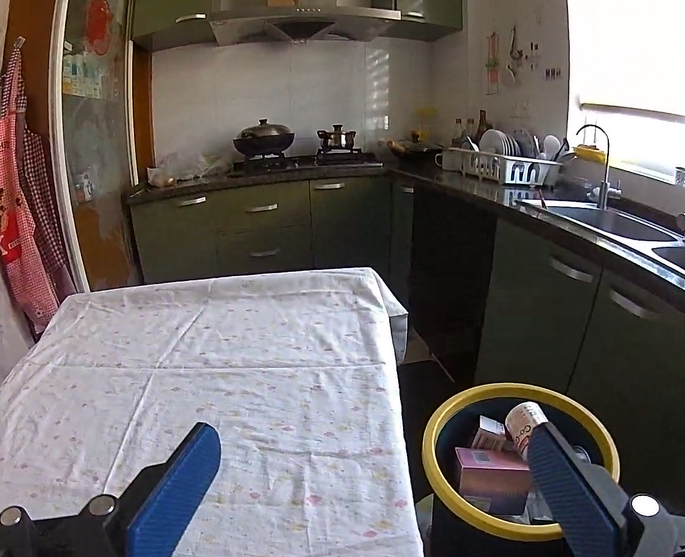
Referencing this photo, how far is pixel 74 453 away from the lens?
0.953 ft

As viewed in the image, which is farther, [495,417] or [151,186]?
[151,186]

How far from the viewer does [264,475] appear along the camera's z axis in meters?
0.285

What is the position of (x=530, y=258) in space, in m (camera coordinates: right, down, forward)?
(0.464, -0.059, 0.846)

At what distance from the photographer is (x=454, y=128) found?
1.883 metres

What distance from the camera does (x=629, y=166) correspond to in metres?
1.024

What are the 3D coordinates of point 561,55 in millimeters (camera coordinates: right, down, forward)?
(882, -983, 1173)

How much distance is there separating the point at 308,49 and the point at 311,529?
2.296 metres

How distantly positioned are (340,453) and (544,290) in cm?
71.3

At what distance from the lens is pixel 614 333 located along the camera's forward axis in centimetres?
58.9

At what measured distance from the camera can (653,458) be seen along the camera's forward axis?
1.510ft

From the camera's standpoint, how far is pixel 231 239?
1.720 m

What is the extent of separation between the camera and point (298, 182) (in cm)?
170.1

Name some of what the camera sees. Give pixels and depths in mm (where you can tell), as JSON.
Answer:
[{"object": "white cloth", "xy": [207, 387], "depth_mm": 400}, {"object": "pink box", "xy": [490, 466], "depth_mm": 327}, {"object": "green cupboards", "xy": [578, 314], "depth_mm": 691}, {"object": "trash bin", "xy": [441, 454]}, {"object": "white tub", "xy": [523, 420], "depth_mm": 362}]

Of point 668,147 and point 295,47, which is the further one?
point 295,47

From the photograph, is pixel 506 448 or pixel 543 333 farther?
pixel 543 333

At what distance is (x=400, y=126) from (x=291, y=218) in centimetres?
99.4

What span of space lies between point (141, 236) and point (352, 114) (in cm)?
136.2
